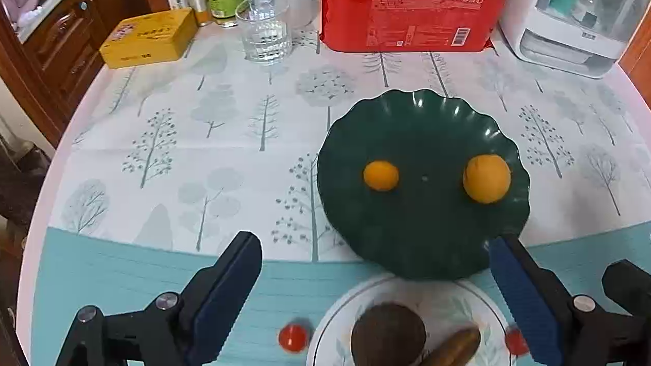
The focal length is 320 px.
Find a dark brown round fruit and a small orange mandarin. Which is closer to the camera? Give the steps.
Dark brown round fruit: pixel (387, 338), depth ≈ 21.5 cm
Small orange mandarin: pixel (380, 176), depth ≈ 32.6 cm
Depths: 21.5 < 32.6
Closer to the camera: dark brown round fruit
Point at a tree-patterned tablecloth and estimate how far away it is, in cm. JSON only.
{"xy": [209, 132], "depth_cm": 37.4}
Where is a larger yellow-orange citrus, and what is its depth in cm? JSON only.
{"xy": [486, 179], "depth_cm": 31.6}
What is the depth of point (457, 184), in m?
0.354
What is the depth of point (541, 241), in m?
0.326
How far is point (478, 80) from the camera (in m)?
0.472
